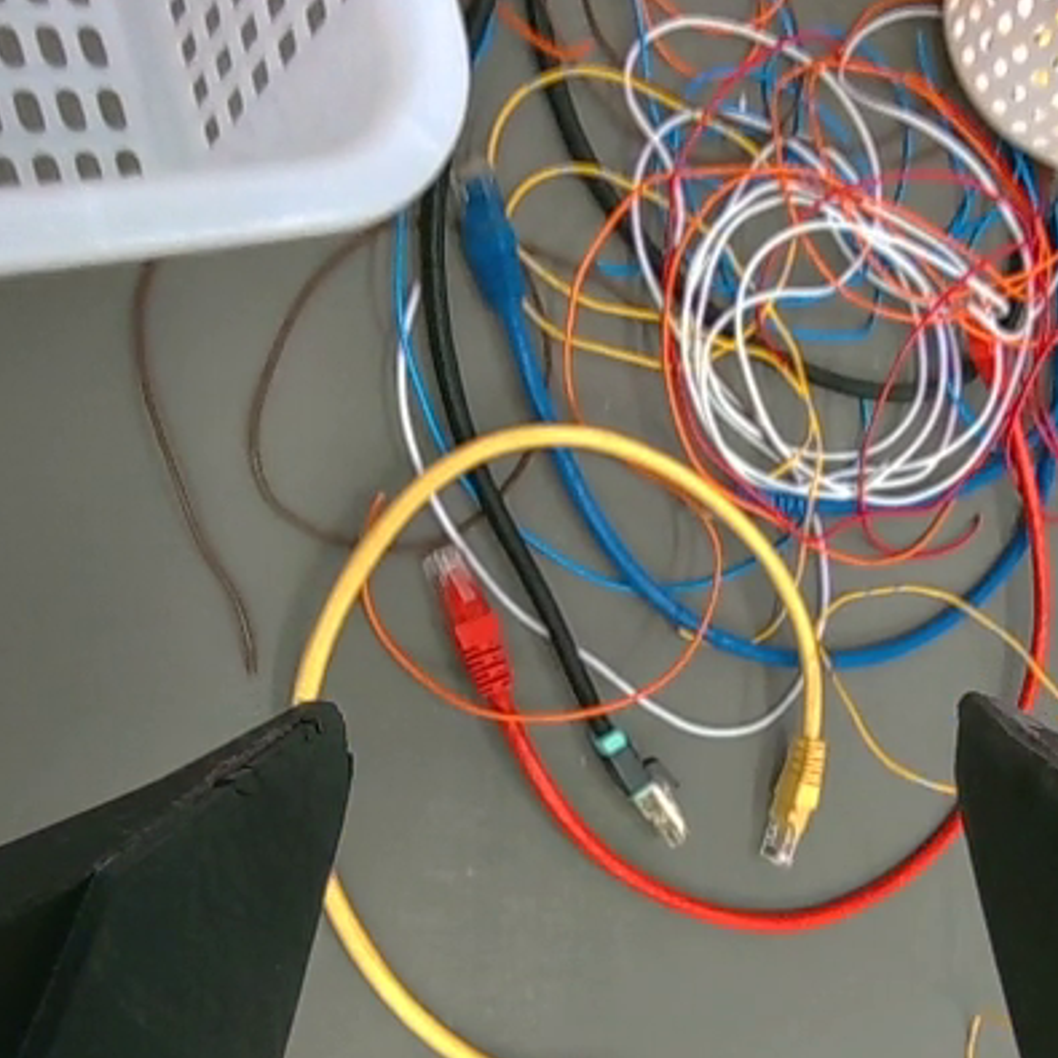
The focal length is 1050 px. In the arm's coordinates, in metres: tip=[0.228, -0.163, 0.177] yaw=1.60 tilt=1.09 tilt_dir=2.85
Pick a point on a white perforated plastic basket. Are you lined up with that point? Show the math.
White perforated plastic basket: at (46, 105)
Spot straight below the gripper: (342, 724)
Error right in the image ≈ -0.083 m
Error up in the image ≈ 0.151 m
Image right, in the arm's axes = (cos(yaw), sin(yaw)) = (cos(1.60), sin(1.60)) = (-0.029, 1.000)
Image up, in the arm's axes = (-sin(yaw), cos(yaw)) = (-1.000, -0.029)
Move = error right · image right + error up · image up = -0.083 · (-0.029, 1.000) + 0.151 · (-1.000, -0.029) = (-0.149, -0.087) m
Target = tip + move = (0.228, -0.163) + (-0.149, -0.087) = (0.079, -0.250) m
Distance to move = √((-0.149)² + (-0.087)²) = 0.173 m
Lined up (within 0.02 m)? 0.173 ≥ 0.02, so no
